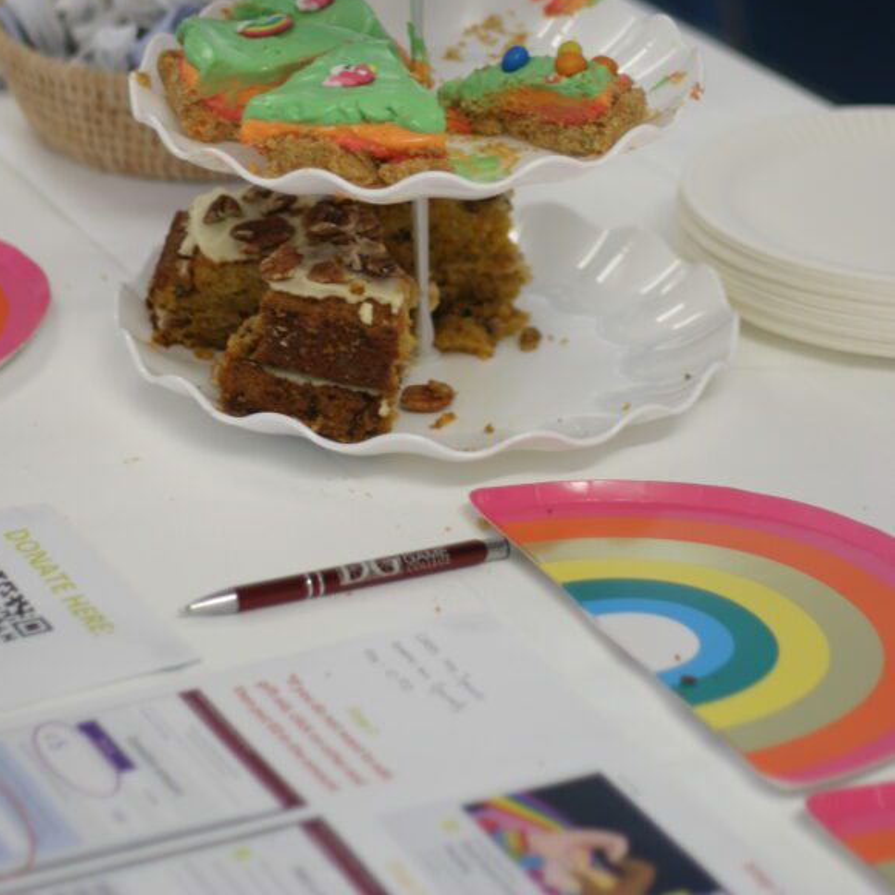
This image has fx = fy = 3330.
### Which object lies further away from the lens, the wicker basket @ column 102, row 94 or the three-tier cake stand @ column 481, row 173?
wicker basket

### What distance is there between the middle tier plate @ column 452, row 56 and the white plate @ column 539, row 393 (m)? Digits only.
0.18

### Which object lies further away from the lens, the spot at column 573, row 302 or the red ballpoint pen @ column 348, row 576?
spot at column 573, row 302

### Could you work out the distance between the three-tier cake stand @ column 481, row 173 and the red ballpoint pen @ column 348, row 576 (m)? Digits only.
0.17

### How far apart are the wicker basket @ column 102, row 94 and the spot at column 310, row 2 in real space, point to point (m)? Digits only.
0.16

